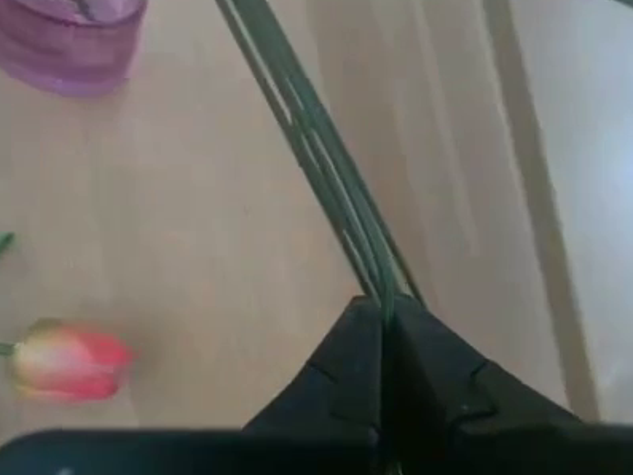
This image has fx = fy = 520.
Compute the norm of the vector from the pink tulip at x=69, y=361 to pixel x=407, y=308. 16.0 centimetres.
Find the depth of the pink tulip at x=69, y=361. 20.1 centimetres.
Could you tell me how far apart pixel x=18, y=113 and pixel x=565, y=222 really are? 23.3 centimetres.
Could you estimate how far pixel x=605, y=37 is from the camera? 20.0 centimetres.
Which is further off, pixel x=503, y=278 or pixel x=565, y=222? Pixel x=503, y=278.
